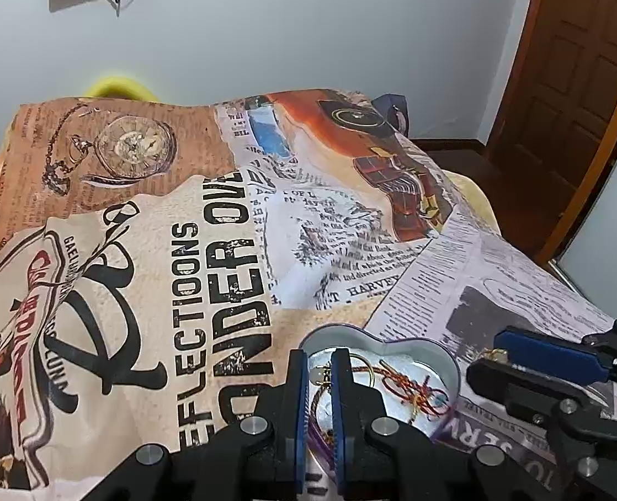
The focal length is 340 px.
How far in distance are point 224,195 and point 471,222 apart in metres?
0.282

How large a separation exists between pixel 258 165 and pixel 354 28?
1170 mm

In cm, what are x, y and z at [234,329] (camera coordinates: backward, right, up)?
(-22.0, -5.0, -5.2)

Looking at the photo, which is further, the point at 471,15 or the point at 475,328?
the point at 471,15

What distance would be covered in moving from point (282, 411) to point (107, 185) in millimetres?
413

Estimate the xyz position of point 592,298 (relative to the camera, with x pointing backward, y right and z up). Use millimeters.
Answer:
(-914, 1039, -154)

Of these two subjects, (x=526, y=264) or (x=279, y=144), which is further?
(x=279, y=144)

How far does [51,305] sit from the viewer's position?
0.235 m

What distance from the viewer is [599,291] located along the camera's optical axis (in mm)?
877

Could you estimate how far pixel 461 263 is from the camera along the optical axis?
30.0cm

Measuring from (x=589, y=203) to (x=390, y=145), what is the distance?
892 mm

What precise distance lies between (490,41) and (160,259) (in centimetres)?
209.8

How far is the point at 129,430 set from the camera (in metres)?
0.156

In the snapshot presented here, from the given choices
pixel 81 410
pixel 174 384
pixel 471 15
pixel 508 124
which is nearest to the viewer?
pixel 81 410

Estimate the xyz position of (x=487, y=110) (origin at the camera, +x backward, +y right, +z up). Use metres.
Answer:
(-1.849, 1.137, 0.928)

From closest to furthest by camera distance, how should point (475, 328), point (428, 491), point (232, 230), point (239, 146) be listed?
point (428, 491) → point (475, 328) → point (232, 230) → point (239, 146)

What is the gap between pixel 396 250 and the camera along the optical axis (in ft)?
1.067

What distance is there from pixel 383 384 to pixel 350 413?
0.113m

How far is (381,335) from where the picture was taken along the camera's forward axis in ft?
0.789

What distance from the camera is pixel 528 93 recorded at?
150.9 cm

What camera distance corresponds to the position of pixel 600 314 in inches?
9.94

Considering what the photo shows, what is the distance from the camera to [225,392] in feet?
0.617
